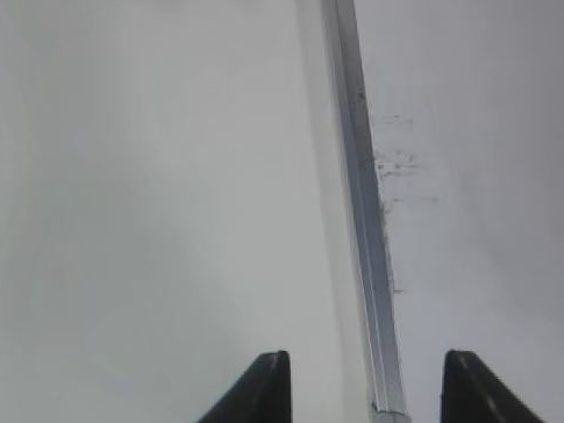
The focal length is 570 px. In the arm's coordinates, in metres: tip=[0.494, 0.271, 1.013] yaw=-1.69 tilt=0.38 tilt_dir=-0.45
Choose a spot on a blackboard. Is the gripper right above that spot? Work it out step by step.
Blackboard: pixel (543, 215)
Going straight down, the gripper lands at: (314, 294)
Error right in the picture: about 0.134 m
Error up in the picture: about 0.048 m
Picture right, in the arm's axes = (cos(yaw), sin(yaw)) = (cos(-1.69), sin(-1.69)) = (-0.119, -0.993)
Picture up, in the arm's axes = (-sin(yaw), cos(yaw)) = (0.993, -0.119)
Move = error right * picture right + error up * picture up = 0.134 * (-0.119, -0.993) + 0.048 * (0.993, -0.119) = (0.032, -0.139) m
New position = tip + move = (0.494, 0.271) + (0.032, -0.139) = (0.526, 0.132) m
Distance to move = sqrt(0.032^2 + (-0.139)^2) = 0.143 m
Lined up (within 0.02 m)? 0.143 >= 0.02, so no
